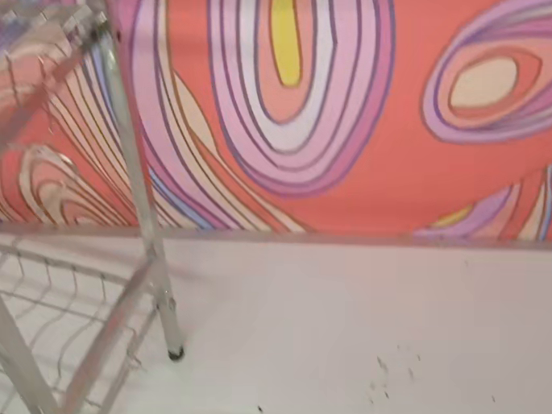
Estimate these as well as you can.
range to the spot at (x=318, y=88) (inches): 23.1
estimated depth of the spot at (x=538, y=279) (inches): 24.8
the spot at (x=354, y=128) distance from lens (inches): 24.1
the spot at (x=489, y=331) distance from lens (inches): 22.8
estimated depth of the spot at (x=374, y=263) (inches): 25.3
